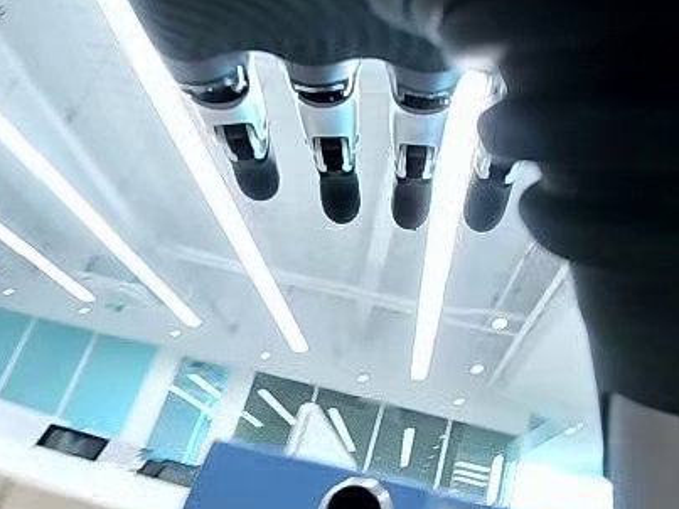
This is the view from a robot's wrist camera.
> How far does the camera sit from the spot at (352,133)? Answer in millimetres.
183 mm
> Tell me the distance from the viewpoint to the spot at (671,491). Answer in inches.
2.7 in
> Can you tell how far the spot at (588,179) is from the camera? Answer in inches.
2.3 in
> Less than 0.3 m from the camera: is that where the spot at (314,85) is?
Yes
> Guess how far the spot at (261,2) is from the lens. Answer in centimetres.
8.3 cm
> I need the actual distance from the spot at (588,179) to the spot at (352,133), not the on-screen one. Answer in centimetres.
13.1 cm
